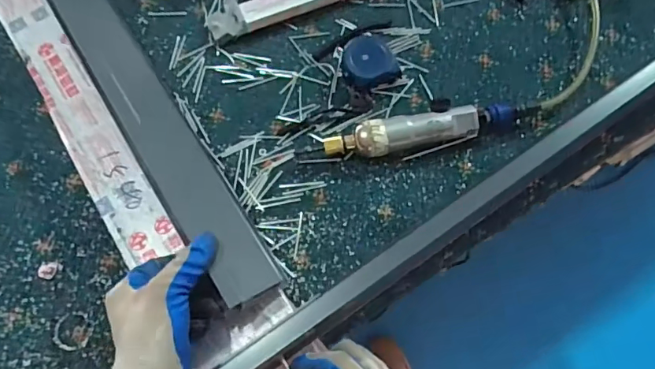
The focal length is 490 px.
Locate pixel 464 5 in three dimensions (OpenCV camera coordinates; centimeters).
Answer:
(18.5, -24.0, 65.2)

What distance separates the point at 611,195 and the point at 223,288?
1.31 metres

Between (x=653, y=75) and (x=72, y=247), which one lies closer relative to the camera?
(x=653, y=75)

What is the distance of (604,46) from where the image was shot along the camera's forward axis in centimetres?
62.3

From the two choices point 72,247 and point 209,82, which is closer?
point 72,247

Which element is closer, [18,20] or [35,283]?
[35,283]

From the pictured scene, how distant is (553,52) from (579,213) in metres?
0.96

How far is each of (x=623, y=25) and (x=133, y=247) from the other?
0.66 meters

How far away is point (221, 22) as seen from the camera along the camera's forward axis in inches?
24.97

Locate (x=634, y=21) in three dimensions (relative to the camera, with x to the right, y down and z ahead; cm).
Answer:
(40.0, -21.2, 63.4)

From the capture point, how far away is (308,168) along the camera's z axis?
574mm

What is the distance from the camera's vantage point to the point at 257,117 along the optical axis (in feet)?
1.96

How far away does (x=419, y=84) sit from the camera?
611 mm

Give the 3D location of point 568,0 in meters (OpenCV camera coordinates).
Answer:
(0.321, -0.245, 0.645)

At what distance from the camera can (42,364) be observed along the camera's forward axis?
500mm

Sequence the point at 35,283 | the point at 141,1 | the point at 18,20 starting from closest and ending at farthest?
the point at 35,283, the point at 18,20, the point at 141,1

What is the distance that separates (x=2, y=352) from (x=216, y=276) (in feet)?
0.87

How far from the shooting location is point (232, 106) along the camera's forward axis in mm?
605

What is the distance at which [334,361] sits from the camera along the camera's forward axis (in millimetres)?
388

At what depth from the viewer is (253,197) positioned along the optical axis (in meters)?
0.56

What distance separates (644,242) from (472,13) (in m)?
1.04

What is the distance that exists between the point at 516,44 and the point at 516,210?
0.23m

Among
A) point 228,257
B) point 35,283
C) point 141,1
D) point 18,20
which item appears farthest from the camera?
point 141,1
